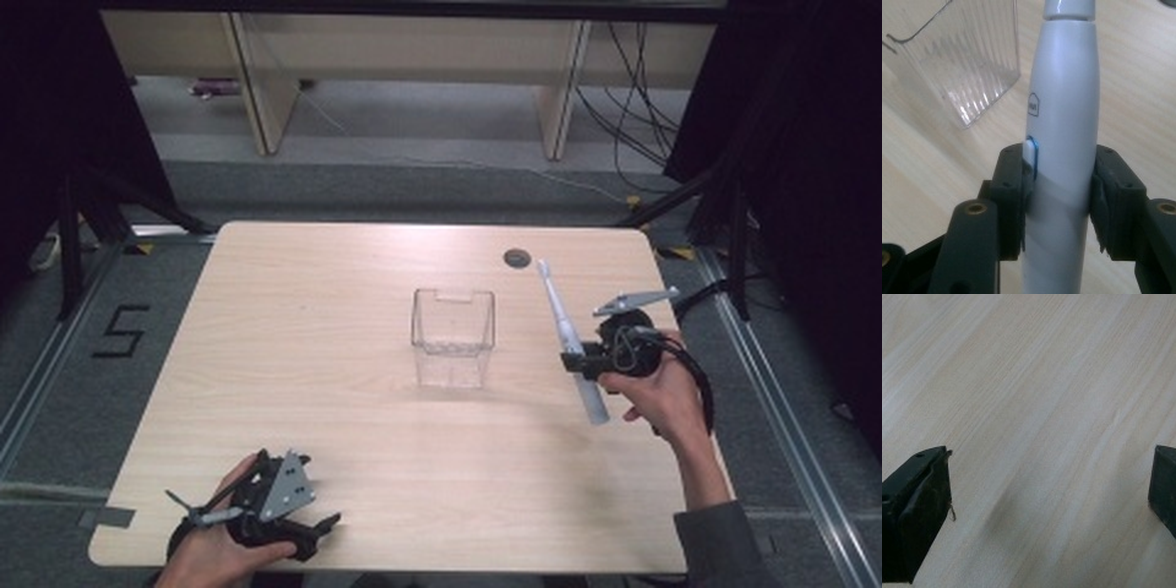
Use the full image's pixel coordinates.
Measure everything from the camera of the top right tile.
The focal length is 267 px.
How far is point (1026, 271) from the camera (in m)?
0.099
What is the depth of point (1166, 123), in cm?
22.4
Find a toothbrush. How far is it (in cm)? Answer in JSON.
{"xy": [1063, 123], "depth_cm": 7.9}
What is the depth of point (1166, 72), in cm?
24.6
